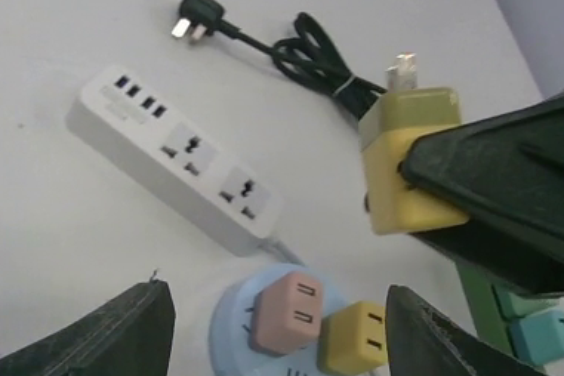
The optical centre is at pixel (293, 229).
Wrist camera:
Identify the white power strip and give its position relative to the camera as x, y, z in cm, using the axes x right, y down, z forward.
(-11.3, -7.2, 37.7)
Report the vector from the camera to the yellow plug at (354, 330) as three numbers in cm, with axes x right, y down, z forward.
(3.8, 6.4, 36.4)
